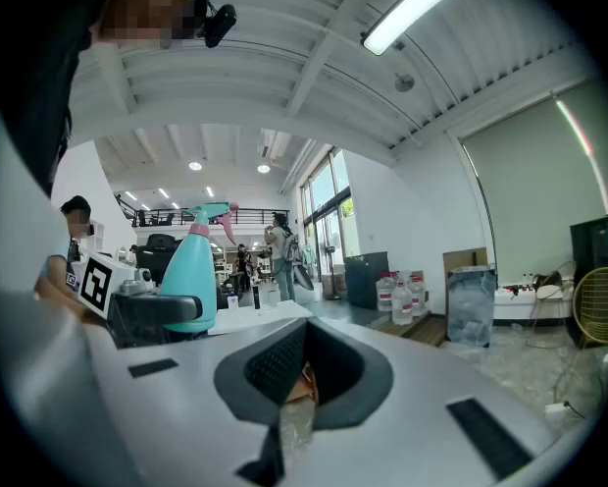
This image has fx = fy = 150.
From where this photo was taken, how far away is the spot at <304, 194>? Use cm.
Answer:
628.6cm
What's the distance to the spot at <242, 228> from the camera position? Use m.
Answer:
5.967m
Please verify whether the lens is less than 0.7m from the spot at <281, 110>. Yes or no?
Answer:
no
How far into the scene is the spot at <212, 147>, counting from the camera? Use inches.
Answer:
177.4in
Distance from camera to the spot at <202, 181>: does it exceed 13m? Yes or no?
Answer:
no
